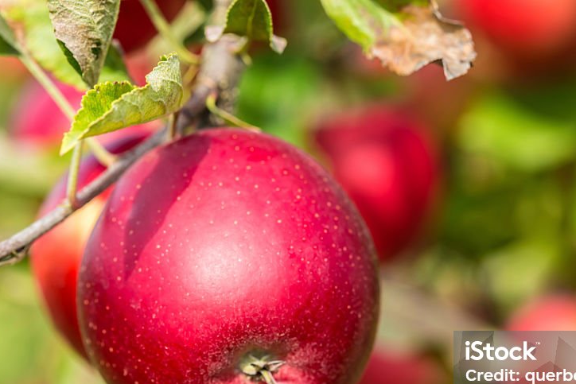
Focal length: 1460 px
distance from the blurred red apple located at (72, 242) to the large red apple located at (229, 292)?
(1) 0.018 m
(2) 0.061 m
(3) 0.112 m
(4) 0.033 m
3
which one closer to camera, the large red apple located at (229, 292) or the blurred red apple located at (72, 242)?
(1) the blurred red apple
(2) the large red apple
2
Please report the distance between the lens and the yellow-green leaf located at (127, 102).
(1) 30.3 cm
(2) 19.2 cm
1
